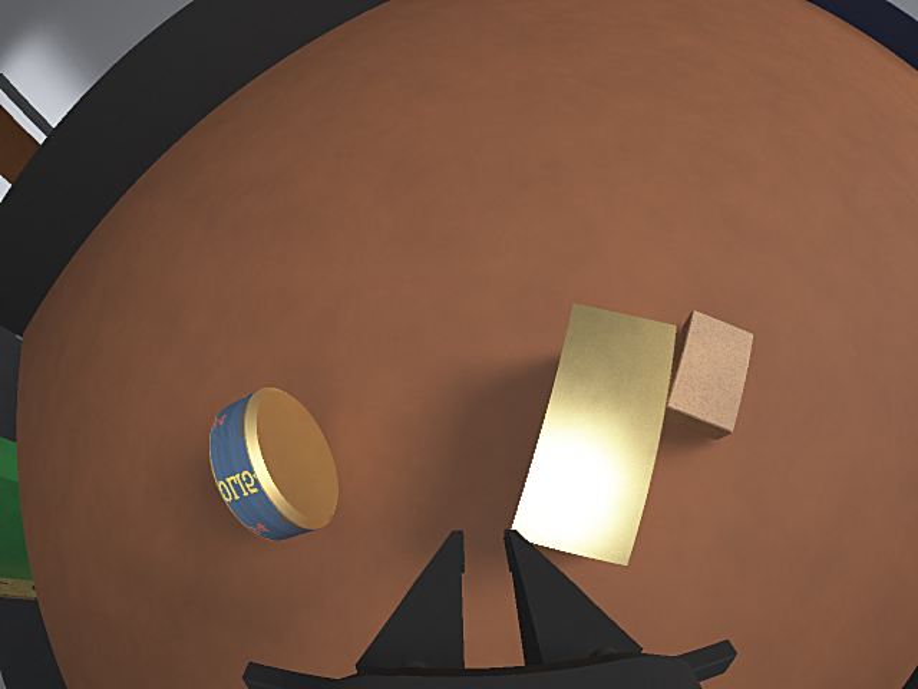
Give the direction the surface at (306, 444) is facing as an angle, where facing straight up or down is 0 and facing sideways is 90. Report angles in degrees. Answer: 90 deg
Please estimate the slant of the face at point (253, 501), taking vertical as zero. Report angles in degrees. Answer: 52 deg
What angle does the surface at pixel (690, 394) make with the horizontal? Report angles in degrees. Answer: 0 deg
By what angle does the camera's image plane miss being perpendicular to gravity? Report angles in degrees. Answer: 26 deg
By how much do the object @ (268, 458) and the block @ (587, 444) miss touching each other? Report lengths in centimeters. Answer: 10 centimeters
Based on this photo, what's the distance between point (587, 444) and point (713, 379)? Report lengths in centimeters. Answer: 10 centimeters
